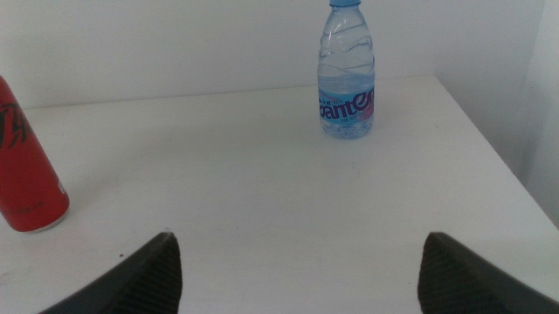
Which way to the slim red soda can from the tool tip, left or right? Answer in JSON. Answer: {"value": "left"}
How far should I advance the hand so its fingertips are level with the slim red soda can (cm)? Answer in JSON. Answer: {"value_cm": 22.5}
